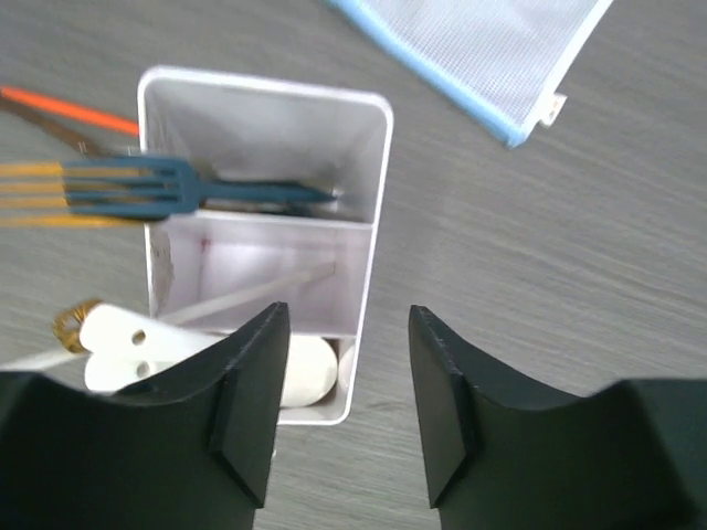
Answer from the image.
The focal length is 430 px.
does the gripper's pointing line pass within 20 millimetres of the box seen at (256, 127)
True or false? false
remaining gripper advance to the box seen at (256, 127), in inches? approx. 3.5 inches
